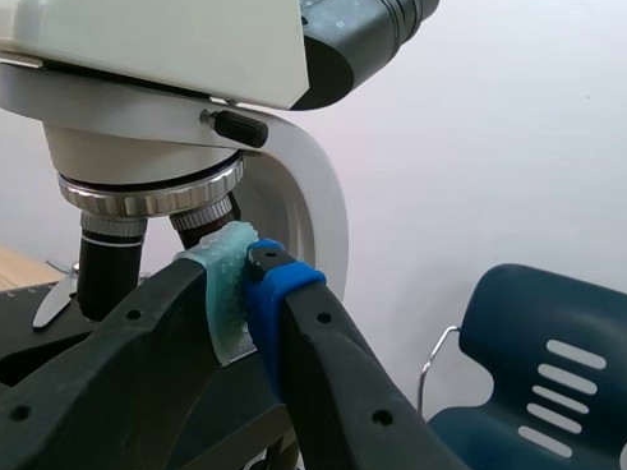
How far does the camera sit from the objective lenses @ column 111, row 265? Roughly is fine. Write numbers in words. eighteen centimetres
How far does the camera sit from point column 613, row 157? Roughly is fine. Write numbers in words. one hundred three centimetres
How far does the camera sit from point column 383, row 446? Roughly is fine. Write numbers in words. six centimetres
